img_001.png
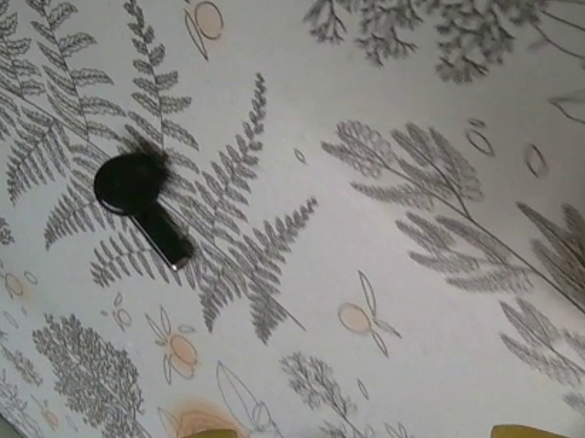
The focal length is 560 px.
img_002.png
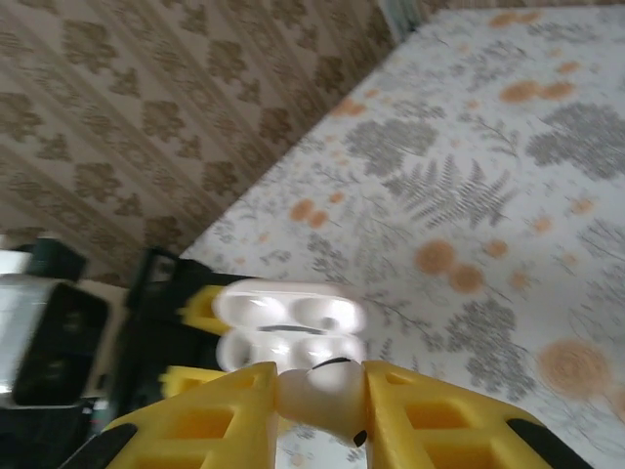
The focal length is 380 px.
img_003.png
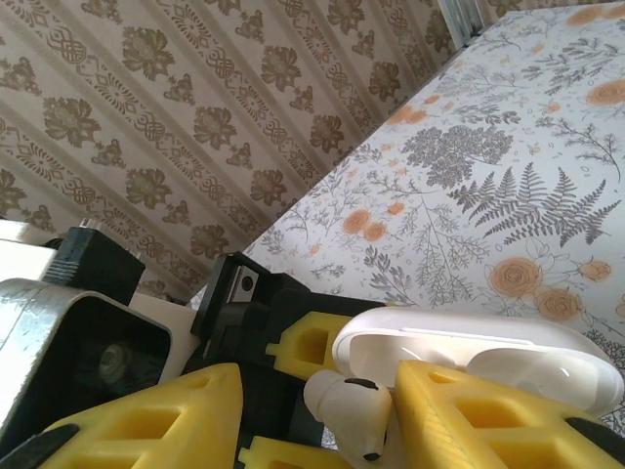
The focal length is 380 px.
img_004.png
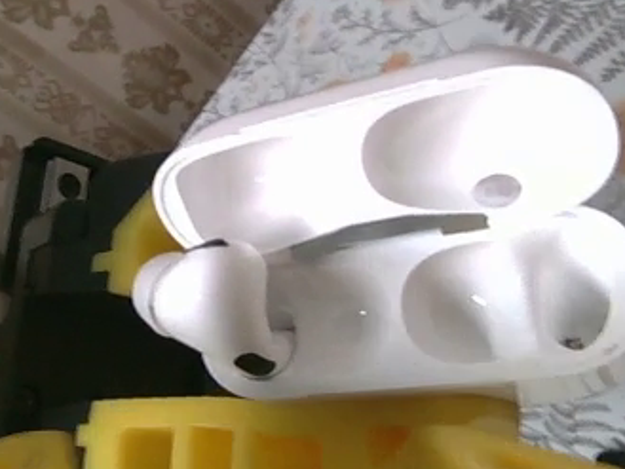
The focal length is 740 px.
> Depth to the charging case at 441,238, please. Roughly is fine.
11 centimeters from the camera.
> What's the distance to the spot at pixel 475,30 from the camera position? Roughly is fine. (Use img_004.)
Maybe 46 centimeters.
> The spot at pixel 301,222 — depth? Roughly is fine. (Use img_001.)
Approximately 13 centimeters.
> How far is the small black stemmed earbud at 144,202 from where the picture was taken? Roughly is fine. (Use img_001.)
15 centimeters.
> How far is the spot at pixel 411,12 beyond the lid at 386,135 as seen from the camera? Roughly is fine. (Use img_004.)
Just about 41 centimeters.
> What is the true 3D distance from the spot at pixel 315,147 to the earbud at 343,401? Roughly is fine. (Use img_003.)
Roughly 63 centimeters in a straight line.
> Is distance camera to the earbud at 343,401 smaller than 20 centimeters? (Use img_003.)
yep
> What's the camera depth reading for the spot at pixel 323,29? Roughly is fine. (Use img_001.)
It's roughly 11 centimeters from the lens.
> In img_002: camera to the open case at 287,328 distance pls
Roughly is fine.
Maybe 16 centimeters.
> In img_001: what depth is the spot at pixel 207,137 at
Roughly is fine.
Around 13 centimeters.
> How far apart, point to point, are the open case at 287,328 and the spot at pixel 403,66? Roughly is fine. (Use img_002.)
The distance is about 58 centimeters.
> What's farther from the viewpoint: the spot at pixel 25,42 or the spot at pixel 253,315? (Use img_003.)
The more distant is the spot at pixel 25,42.
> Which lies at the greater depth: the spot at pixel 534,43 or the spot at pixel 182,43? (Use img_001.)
The spot at pixel 182,43.
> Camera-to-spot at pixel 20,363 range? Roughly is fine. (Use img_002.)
Estimated at 12 centimeters.
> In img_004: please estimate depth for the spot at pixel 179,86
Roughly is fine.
I'd say 70 centimeters.
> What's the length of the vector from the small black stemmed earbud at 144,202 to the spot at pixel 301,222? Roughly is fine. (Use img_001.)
Around 4 centimeters, point to point.
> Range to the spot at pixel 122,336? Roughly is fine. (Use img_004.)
It's 14 centimeters away.
